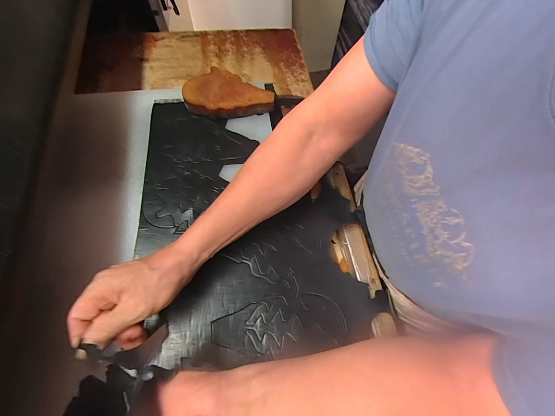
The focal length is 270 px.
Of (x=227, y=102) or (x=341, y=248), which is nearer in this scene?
(x=341, y=248)

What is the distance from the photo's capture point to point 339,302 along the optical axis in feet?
1.126

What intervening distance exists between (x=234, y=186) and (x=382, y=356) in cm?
23.4

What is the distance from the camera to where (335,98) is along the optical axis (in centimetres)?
29.0

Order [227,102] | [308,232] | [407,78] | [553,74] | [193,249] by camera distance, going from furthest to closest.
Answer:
[227,102]
[308,232]
[193,249]
[407,78]
[553,74]

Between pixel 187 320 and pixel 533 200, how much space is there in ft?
1.135

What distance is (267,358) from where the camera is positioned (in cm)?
31.2

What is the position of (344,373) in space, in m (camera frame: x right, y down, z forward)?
(0.061, 0.150, 0.245)

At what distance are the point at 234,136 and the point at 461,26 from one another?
1.134 ft

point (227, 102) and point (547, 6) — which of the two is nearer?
point (547, 6)

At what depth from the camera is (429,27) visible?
8.31 inches

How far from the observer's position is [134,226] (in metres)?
0.389

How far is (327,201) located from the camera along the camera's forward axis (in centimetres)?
41.3

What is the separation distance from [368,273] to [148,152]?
1.289 ft

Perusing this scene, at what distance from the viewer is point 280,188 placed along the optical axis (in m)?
0.325

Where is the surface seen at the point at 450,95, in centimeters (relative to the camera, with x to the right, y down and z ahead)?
(12.7, -8.3, 19.9)

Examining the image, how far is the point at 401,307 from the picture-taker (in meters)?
0.399

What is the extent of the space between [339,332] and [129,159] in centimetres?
40.7

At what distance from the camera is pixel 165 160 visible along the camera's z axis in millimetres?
438

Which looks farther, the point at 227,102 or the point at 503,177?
the point at 227,102

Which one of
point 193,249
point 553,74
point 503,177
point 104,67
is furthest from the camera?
point 104,67

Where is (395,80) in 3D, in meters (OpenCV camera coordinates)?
(0.112, -0.121, 0.256)

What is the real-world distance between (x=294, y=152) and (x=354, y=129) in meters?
0.073
